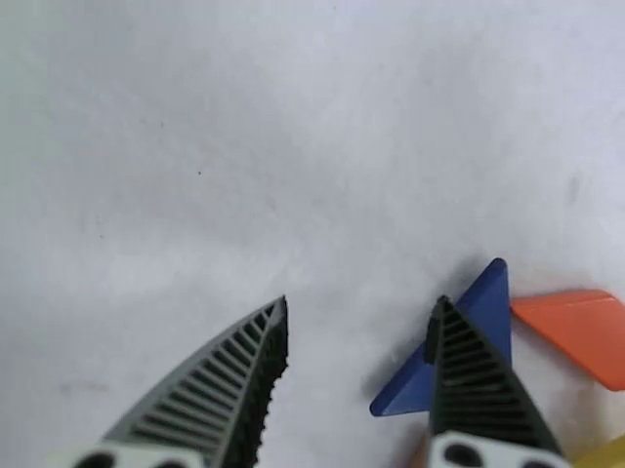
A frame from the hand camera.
Give an estimate of the distance between the orange parallelogram near (576, 327) and the dark blue triangle near (483, 301).
Answer:
1.3 inches.
Give the depth of the dark blue triangle near (483, 301) relative to the camera.
Answer:
5.3 inches.
Along the viewing direction, how far away is the orange parallelogram near (576, 327)?
Answer:
5.5 inches.
Along the viewing direction, how far away is the surface at (577, 15)?
Answer:
5.3 inches.
How far is the surface at (65, 67) away from the surface at (518, 184)?
Answer:
5.5 inches.
